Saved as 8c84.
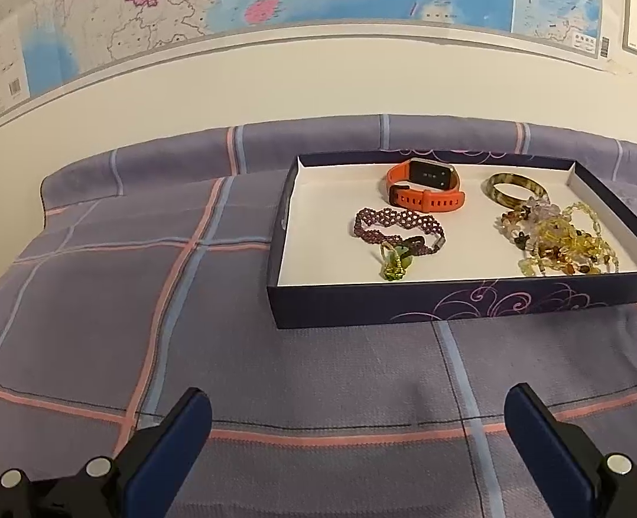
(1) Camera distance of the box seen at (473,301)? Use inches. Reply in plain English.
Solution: The distance between the camera and the box seen at (473,301) comes out to 7.4 inches.
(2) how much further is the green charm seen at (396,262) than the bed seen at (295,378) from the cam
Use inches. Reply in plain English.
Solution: Relative to the bed seen at (295,378), the green charm seen at (396,262) is further back by 2.2 inches.
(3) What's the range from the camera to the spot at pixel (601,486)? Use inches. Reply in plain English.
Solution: The spot at pixel (601,486) is at a depth of 1.9 inches.
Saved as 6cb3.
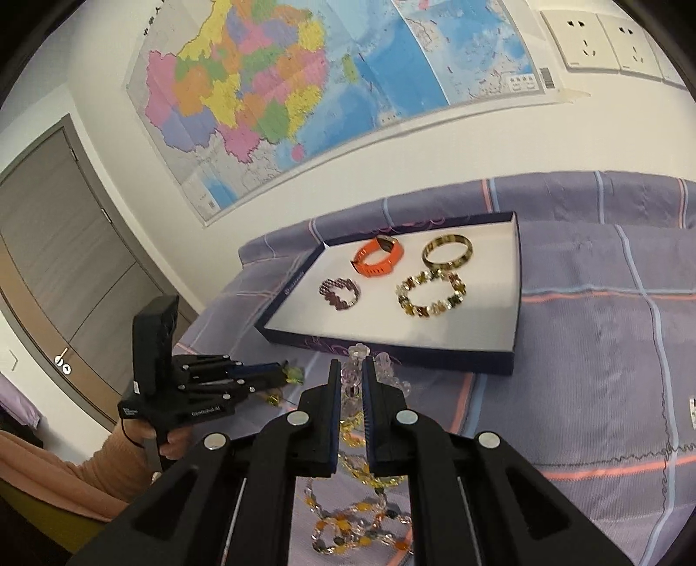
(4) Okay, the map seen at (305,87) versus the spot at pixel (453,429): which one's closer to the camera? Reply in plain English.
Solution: Looking at the map seen at (305,87) and the spot at pixel (453,429), what sits nearer the lens is the spot at pixel (453,429).
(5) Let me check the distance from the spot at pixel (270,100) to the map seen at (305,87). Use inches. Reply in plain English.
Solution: Taking depth into account, the spot at pixel (270,100) and the map seen at (305,87) are 3.1 inches apart.
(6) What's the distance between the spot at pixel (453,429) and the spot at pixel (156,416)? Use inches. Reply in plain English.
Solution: From the spot at pixel (453,429) to the spot at pixel (156,416) it is 9.5 inches.
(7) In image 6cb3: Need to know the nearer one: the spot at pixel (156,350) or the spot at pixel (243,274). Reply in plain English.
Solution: Looking at the spot at pixel (156,350) and the spot at pixel (243,274), the camera sits closer to the spot at pixel (156,350).
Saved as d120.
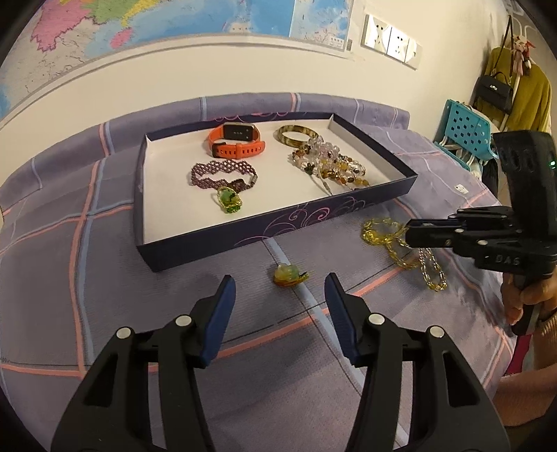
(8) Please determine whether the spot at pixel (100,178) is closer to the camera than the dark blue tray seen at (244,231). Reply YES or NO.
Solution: NO
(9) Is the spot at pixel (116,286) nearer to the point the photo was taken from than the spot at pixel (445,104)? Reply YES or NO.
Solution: YES
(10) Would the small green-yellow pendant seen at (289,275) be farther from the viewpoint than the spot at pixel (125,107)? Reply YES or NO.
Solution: NO
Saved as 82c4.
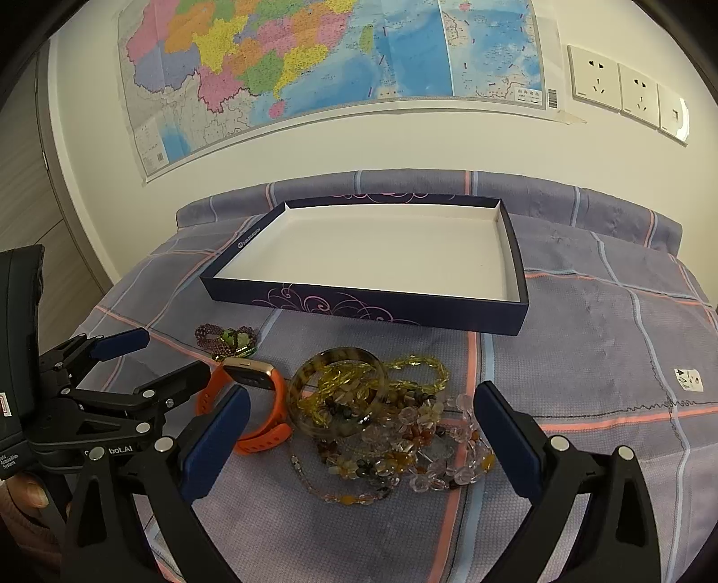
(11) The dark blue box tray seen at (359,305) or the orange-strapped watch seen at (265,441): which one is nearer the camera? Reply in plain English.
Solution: Between the dark blue box tray seen at (359,305) and the orange-strapped watch seen at (265,441), the one that comes first in depth is the orange-strapped watch.
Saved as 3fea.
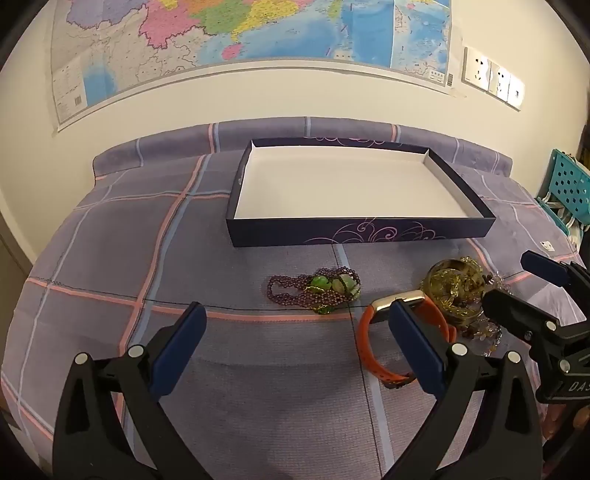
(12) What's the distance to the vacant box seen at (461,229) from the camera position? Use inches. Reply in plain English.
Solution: From where the picture was taken, the vacant box seen at (461,229) is about 7.8 inches away.
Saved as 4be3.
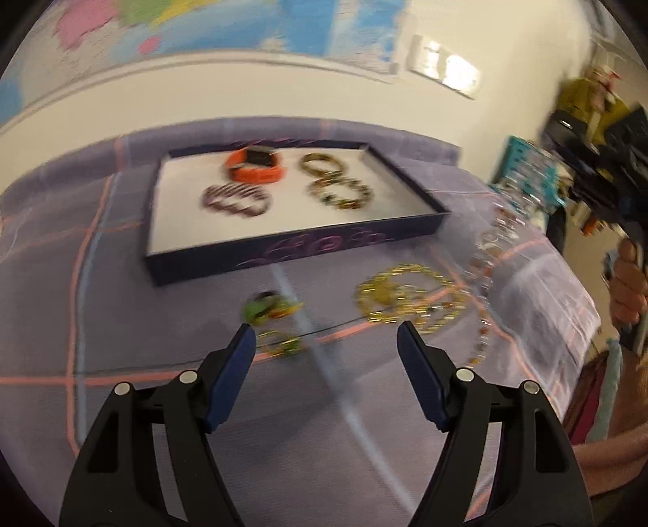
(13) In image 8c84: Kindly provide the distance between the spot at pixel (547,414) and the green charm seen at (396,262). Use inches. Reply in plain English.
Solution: Measured in 3D, the distance from the spot at pixel (547,414) to the green charm seen at (396,262) is 6.4 inches.
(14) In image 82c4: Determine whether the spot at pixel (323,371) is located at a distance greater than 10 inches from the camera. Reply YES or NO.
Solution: NO
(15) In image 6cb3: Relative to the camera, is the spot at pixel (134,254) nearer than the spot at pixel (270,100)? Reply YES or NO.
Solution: NO
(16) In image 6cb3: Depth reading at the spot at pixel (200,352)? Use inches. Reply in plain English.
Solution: The distance between the camera and the spot at pixel (200,352) comes out to 16.9 inches.
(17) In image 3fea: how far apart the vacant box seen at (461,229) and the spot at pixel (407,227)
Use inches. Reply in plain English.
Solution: The vector from the vacant box seen at (461,229) to the spot at pixel (407,227) has a length of 3.0 inches.
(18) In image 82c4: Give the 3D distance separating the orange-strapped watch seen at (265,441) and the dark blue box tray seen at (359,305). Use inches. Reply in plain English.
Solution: The direct distance between the orange-strapped watch seen at (265,441) and the dark blue box tray seen at (359,305) works out to 4.5 inches.
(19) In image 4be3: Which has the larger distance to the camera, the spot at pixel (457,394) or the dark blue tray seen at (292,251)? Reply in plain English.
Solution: Of the spot at pixel (457,394) and the dark blue tray seen at (292,251), the one with the larger depth is the dark blue tray seen at (292,251).
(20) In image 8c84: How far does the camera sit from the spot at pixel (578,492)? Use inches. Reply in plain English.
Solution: The picture puts the spot at pixel (578,492) at a depth of 2.0 inches.
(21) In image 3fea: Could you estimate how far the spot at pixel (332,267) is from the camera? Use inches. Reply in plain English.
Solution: Relative to the camera, the spot at pixel (332,267) sits at a depth of 7.3 inches.
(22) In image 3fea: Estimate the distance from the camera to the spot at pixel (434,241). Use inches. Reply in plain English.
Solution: The camera depth at the spot at pixel (434,241) is 8.1 inches.
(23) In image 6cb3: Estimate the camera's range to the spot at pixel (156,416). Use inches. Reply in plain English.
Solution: In camera coordinates, the spot at pixel (156,416) has a depth of 6.8 inches.
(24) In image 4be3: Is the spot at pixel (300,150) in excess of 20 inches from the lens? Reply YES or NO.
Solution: NO
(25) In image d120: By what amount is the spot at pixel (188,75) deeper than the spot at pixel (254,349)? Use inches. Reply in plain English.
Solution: Seen from the camera, the spot at pixel (188,75) lies further off than the spot at pixel (254,349) by about 5.6 inches.
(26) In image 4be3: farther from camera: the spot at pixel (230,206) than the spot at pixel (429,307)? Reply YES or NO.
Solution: YES
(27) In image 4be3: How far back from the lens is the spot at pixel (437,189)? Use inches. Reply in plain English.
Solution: The z-distance from the camera to the spot at pixel (437,189) is 14.4 inches.
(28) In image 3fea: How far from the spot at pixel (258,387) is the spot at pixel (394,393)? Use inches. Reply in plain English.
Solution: Going straight from the spot at pixel (394,393) to the spot at pixel (258,387) covers 3.3 inches.
